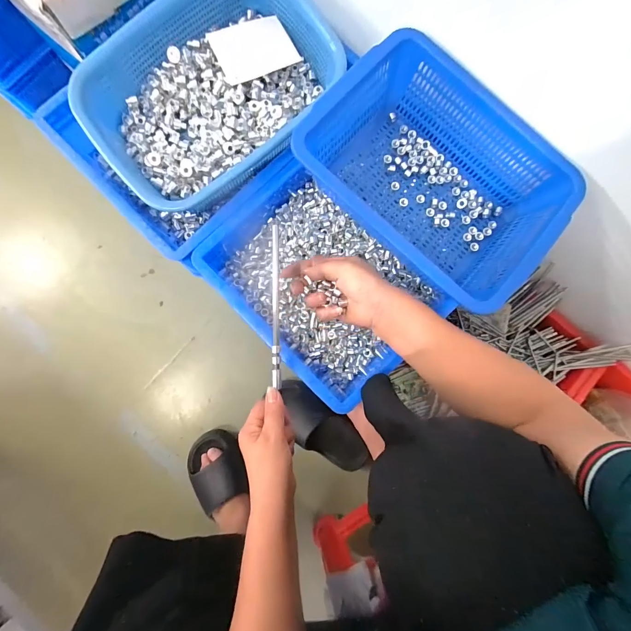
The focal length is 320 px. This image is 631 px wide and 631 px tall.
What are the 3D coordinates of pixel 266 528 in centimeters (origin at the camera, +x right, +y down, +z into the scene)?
(-5.1, 22.1, 33.5)

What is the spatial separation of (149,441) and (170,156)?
59.3cm

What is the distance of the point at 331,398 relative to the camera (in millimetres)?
430

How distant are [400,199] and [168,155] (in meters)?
0.35

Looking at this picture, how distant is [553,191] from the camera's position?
415mm

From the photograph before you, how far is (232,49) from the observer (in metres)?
0.47

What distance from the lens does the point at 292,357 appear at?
441 mm

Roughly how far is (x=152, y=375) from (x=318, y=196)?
22.56 inches

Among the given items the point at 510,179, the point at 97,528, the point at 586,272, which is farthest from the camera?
the point at 97,528

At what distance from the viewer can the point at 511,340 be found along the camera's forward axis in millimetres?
600

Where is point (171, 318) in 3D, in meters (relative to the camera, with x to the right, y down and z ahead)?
(-0.341, 0.006, 0.764)

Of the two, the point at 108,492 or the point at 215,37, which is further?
the point at 108,492

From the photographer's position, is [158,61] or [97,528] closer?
[158,61]

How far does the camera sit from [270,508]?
1.120 feet

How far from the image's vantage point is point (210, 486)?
25.17 inches

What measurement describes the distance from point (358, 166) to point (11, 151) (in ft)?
3.35

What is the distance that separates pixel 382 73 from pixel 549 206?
279 millimetres

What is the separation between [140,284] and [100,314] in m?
0.15

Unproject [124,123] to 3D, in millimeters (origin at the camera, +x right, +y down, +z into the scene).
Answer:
(-294, -294, 494)

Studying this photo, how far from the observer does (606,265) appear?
503 millimetres

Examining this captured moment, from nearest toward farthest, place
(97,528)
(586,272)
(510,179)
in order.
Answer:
(510,179)
(586,272)
(97,528)

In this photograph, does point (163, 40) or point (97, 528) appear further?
point (97, 528)

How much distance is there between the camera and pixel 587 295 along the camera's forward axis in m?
0.56
